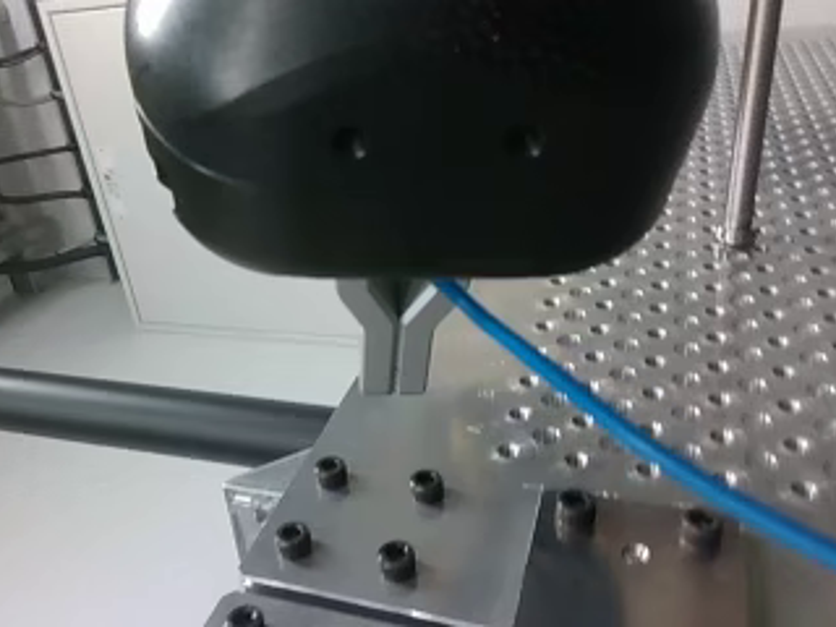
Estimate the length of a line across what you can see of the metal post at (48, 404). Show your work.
True span ≈ 2.7 cm
Opposite edges: (45, 435), (52, 375)
Apparent span = √((52 − 45)² + (435 − 375)²) = 60 px
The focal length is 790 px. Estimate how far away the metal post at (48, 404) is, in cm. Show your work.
Depth = focal length × true span / apparent span = 790 × 2.7 / 60 = 35.5 cm
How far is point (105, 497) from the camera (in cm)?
139.2
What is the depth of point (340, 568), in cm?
21.2
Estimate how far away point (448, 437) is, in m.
0.256
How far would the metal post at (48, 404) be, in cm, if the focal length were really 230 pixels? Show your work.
Depth = focal length × true span / apparent span = 230 × 2.7 / 60 = 10.3 cm
